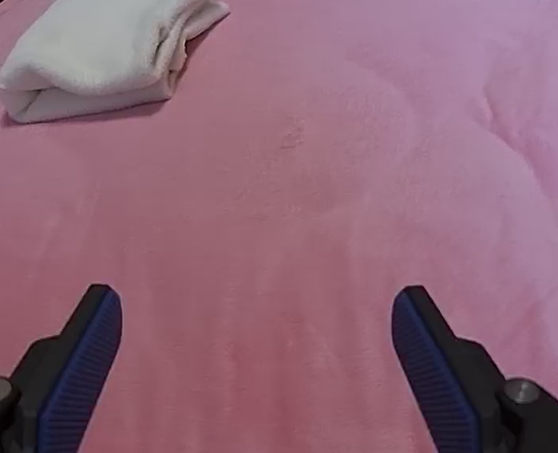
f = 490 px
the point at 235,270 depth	39.3 centimetres
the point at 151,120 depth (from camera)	54.4 centimetres
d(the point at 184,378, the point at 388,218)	20.5 centimetres
